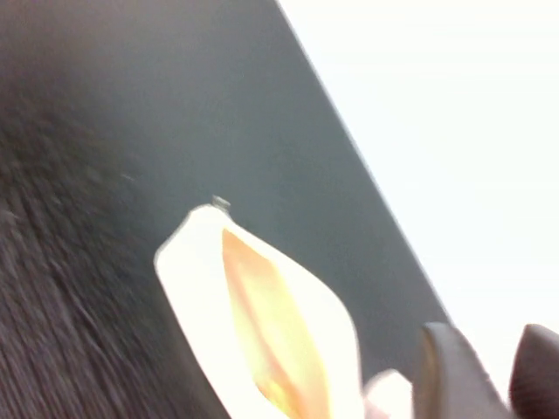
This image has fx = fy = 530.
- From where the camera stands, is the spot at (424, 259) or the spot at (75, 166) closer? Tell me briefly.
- The spot at (75, 166), I think.
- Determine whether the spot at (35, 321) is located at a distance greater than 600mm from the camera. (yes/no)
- no
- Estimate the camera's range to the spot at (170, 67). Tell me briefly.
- 494mm or so.
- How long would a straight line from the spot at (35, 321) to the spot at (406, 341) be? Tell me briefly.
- About 311mm, straight-line.
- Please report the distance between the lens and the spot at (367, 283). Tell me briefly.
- The spot at (367, 283) sits about 489mm away.
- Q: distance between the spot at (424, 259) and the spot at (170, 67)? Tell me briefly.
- Around 303mm.
